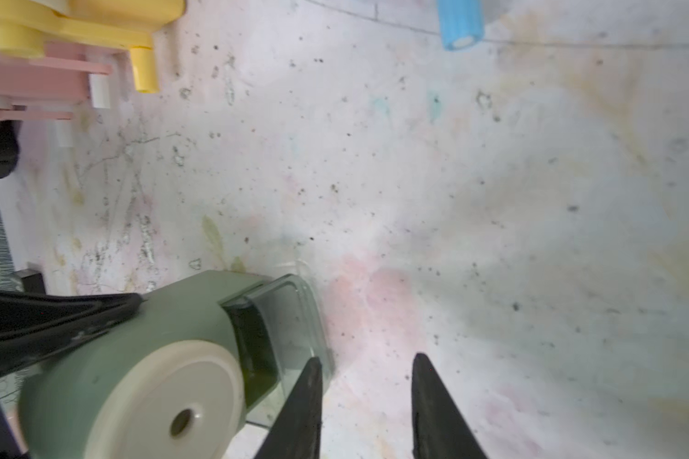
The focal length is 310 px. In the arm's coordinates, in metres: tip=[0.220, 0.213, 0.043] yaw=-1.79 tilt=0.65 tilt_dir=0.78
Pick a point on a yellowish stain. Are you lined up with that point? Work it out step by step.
Yellowish stain: at (209, 228)
Going straight down, the gripper lands at: (408, 325)
Gap right in the picture ≈ -0.129 m
Gap up in the picture ≈ 0.021 m
Picture right, in the arm's axes = (cos(yaw), sin(yaw)) = (cos(-1.79), sin(-1.79)) = (-0.217, -0.976)
Picture up, in the arm's axes = (-sin(yaw), cos(yaw)) = (0.976, -0.217)
Move = gap right * picture right + gap up * picture up = -0.129 * (-0.217, -0.976) + 0.021 * (0.976, -0.217) = (0.048, 0.121) m
Target = tip + move = (0.220, 0.213) + (0.048, 0.121) = (0.268, 0.334) m
Distance to move = sqrt(0.048^2 + 0.121^2) = 0.130 m
Lined up (within 0.02 m)? 0.130 >= 0.02, so no
